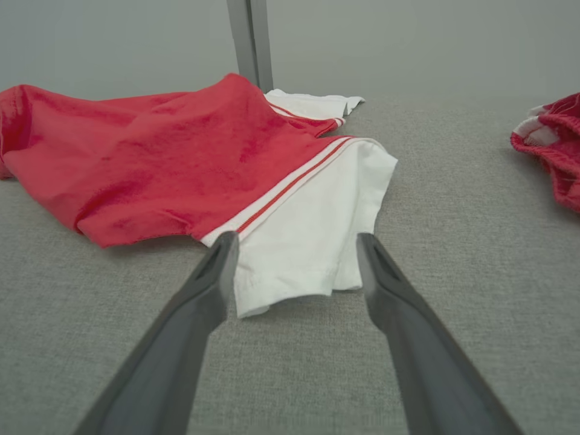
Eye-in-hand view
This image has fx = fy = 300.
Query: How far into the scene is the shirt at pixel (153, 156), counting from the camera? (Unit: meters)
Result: Looking through the camera, the shirt at pixel (153, 156) is about 0.212m away.
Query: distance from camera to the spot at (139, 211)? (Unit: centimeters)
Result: From the lens, the spot at (139, 211) is about 18.6cm away.
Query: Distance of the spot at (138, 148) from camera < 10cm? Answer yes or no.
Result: No.
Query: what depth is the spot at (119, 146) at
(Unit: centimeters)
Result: From where the picture was taken, the spot at (119, 146) is about 20.7cm away.
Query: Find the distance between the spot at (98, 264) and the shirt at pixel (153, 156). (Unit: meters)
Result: In the real scene, the spot at (98, 264) and the shirt at pixel (153, 156) are separated by 0.082m, point to point.
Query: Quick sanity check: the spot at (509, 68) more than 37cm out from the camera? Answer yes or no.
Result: Yes.
